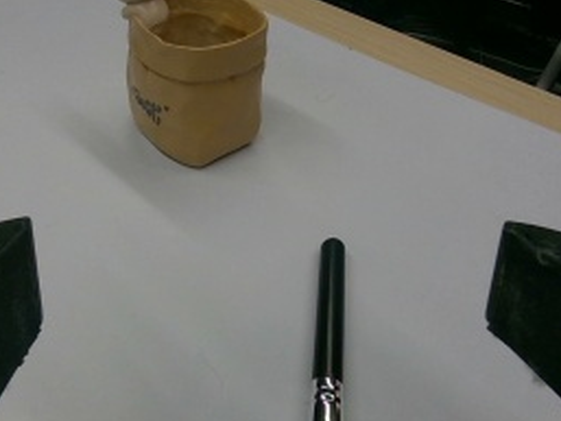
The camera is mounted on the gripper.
the spot at pixel [245, 173] camera distance:
279mm.
the spot at pixel [398, 284] / the spot at pixel [470, 53] distance:
1781mm.
camera-to-spot at pixel [494, 376] distance:
209mm.
farther from camera (the spot at pixel [470, 53] vs the spot at pixel [450, 129]):
The spot at pixel [470, 53].
